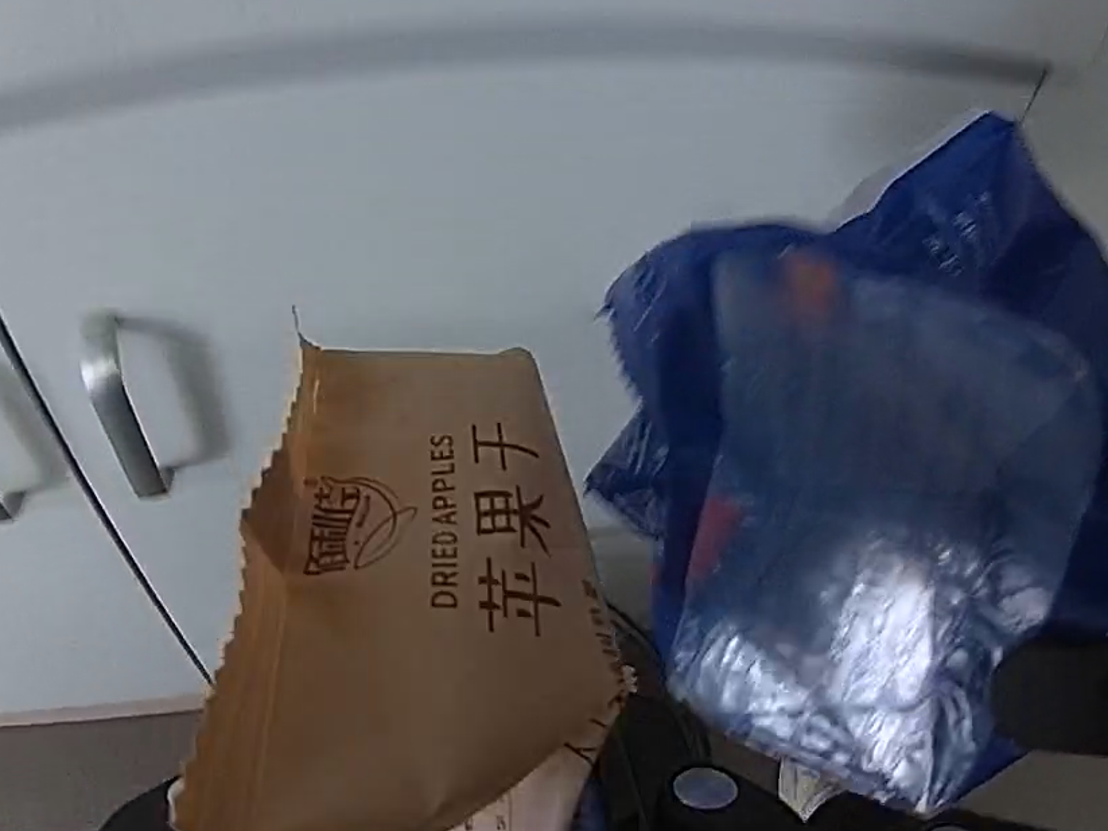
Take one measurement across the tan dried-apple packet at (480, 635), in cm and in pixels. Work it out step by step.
Actual size ≈ 4.3 cm
Edges: (240, 574), (626, 672)
Size in pixels = √((626 − 240)² + (672 − 574)²) = 398 px
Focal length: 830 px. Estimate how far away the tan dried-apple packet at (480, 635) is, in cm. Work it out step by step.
Depth = focal length × actual size / size in pixels = 830 × 4.3 / 398 = 9.0 cm
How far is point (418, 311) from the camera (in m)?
0.306
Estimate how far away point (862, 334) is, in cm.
9.7
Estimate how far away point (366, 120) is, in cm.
22.9
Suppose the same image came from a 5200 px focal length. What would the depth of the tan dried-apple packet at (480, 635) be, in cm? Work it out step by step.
Depth = focal length × actual size / size in pixels = 5200 × 4.3 / 398 = 56.2 cm
